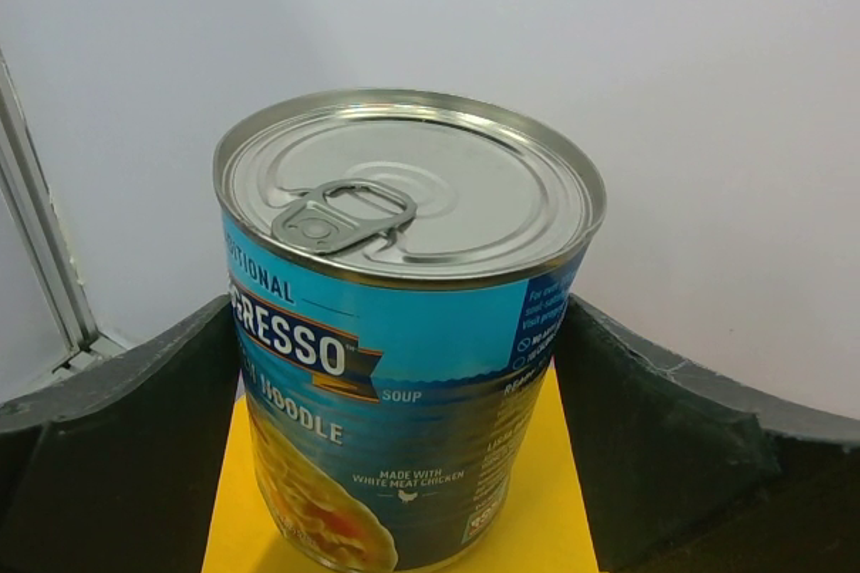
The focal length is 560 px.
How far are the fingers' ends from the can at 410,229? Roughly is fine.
About 2 in.
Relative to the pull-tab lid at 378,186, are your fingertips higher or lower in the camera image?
Lower.
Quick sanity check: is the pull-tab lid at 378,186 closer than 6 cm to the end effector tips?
Yes
